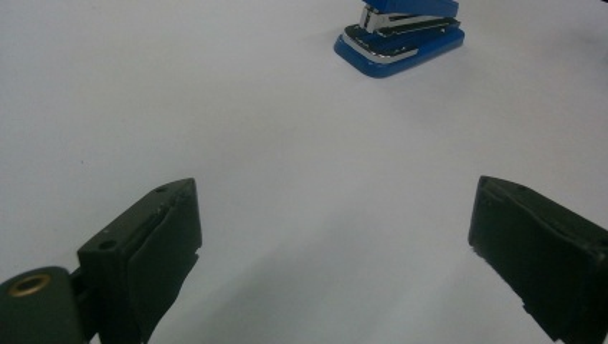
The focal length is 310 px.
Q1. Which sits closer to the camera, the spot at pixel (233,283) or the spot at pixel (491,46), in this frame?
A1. The spot at pixel (233,283).

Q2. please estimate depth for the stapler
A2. 26.4 centimetres.

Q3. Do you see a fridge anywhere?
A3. No.

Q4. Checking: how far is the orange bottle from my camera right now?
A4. No orange bottle in view, so I can't say.

